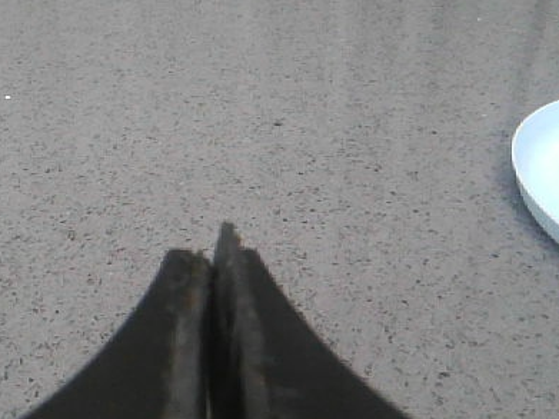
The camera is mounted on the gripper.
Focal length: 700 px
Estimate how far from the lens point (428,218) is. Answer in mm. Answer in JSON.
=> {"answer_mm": 384}
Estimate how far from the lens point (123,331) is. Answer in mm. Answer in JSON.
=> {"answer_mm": 91}
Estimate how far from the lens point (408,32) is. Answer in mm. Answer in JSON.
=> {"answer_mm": 570}
